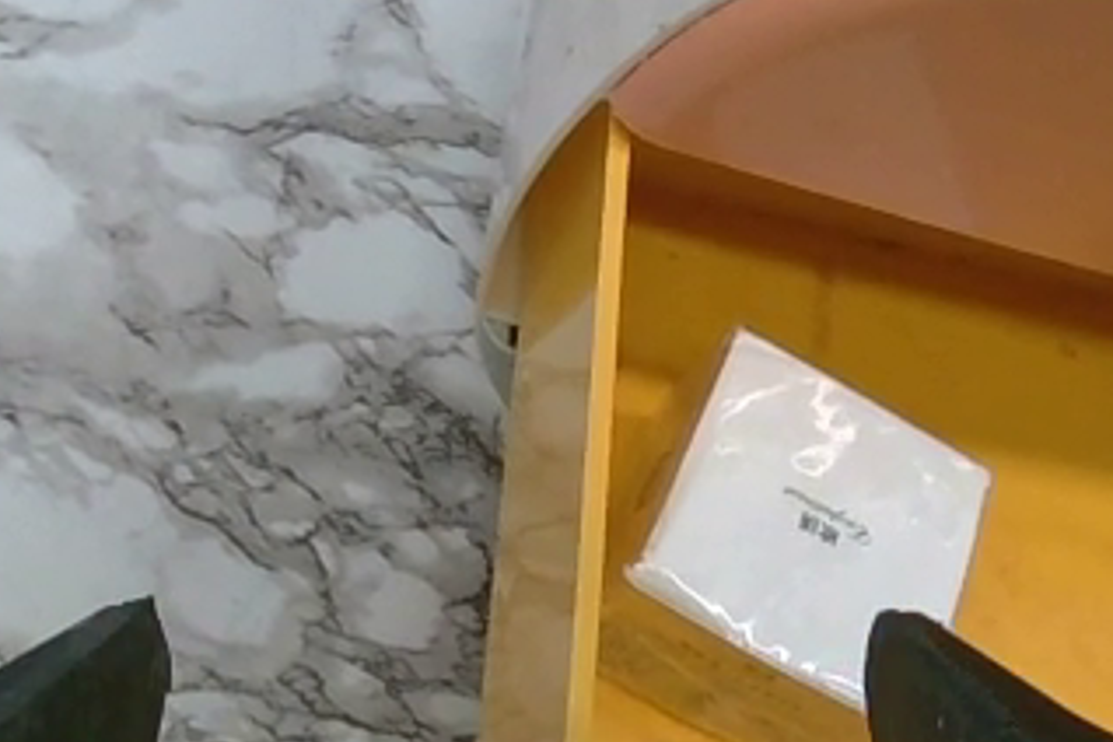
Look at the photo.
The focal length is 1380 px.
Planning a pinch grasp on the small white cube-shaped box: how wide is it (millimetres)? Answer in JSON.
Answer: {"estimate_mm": 56}
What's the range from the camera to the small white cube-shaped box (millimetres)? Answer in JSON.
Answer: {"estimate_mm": 241}
